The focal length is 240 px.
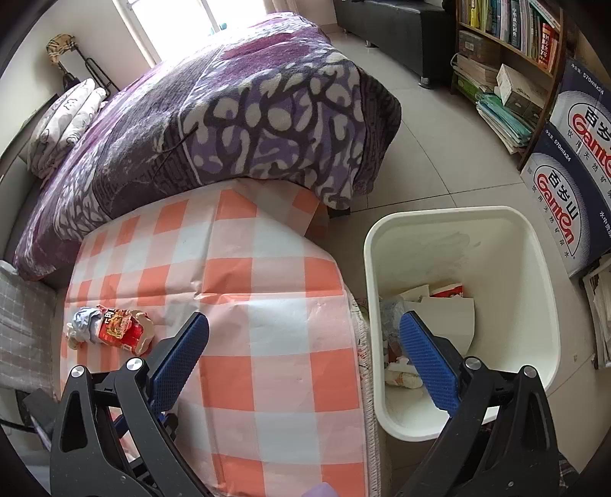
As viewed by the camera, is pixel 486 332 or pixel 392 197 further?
pixel 392 197

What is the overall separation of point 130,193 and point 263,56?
35.8 centimetres

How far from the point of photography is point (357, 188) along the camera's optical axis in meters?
0.394

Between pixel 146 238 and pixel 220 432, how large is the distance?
0.936ft

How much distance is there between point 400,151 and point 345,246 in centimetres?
35.4

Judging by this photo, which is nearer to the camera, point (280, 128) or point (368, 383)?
point (368, 383)

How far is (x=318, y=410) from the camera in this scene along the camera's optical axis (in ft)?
0.550

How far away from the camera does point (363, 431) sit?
0.496 ft

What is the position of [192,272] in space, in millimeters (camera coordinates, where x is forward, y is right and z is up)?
(250, -131, -27)

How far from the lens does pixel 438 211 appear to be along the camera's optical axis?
0.726ft

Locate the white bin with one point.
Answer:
(535, 275)

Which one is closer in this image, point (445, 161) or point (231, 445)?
point (231, 445)

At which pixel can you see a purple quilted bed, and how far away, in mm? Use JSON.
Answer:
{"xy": [237, 114], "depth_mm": 283}

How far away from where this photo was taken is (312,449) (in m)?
0.152

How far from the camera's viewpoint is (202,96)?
0.965ft

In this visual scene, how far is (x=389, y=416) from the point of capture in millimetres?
154

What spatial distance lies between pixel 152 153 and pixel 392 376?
555 millimetres

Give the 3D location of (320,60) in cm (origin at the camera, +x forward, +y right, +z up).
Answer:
(27.2, 2.3, 28.8)

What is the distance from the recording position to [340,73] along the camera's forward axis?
0.866 feet
